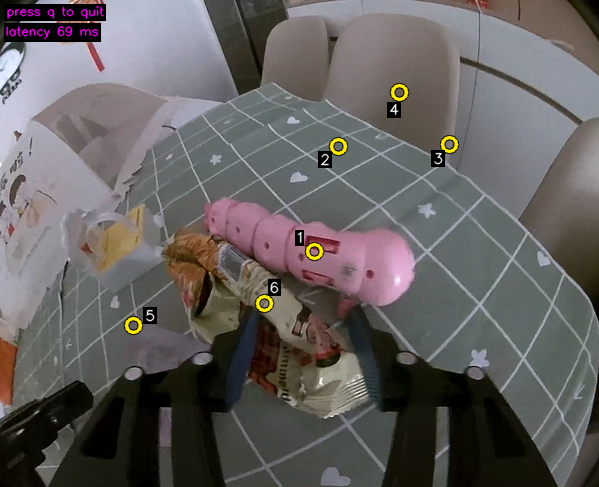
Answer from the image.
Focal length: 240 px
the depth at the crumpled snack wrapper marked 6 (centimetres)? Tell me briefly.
10.7 cm.
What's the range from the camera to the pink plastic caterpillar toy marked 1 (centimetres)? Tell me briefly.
Close to 11.7 cm.
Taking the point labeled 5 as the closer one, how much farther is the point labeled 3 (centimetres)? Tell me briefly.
That's about 34.2 cm.
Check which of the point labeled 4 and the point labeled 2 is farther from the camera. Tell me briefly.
Farther: the point labeled 4
